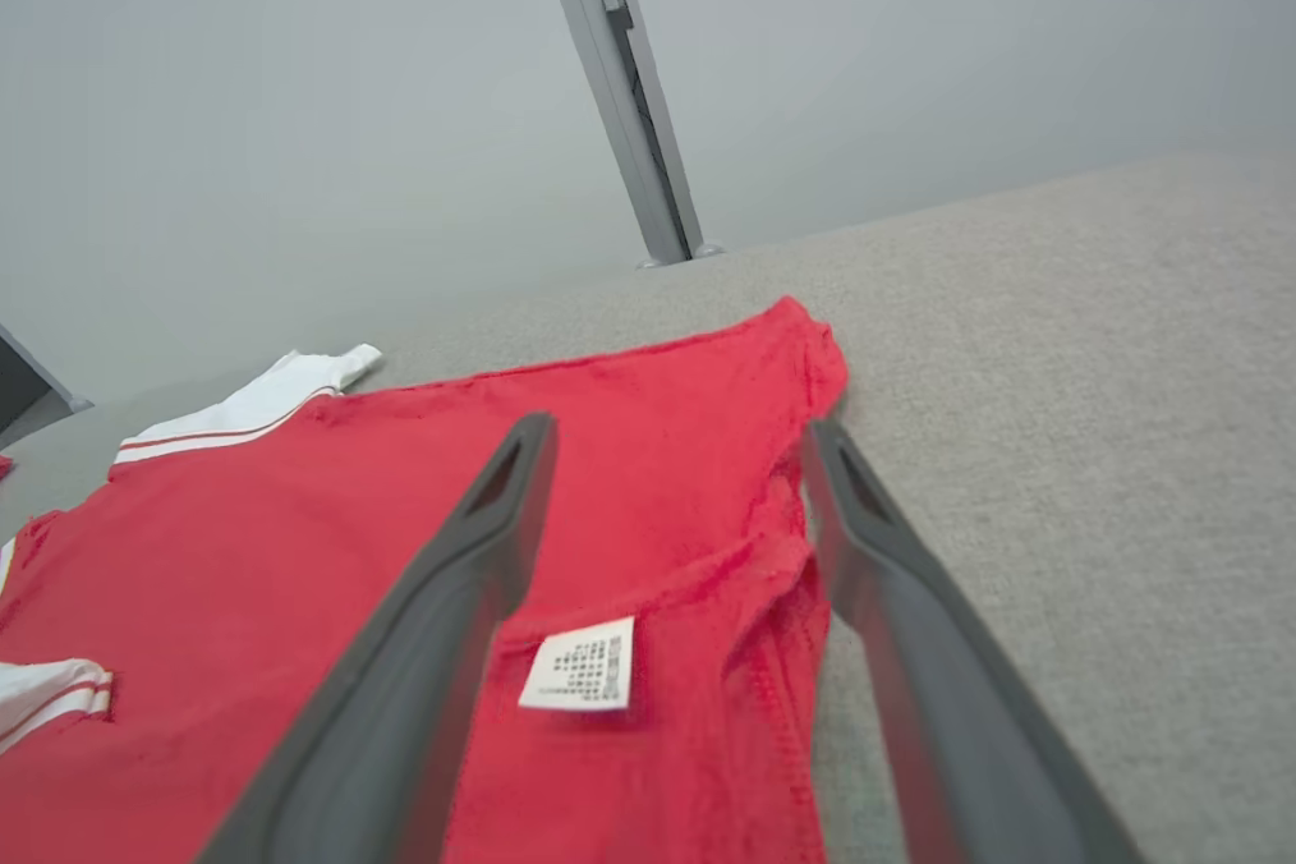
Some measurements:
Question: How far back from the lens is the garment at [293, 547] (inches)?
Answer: Roughly 10.1 in.

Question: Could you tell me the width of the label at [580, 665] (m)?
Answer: About 0.026 m across.

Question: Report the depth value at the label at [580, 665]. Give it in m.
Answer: Estimated at 0.155 m.

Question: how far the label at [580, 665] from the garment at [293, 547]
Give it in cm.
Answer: roughly 17.1 cm

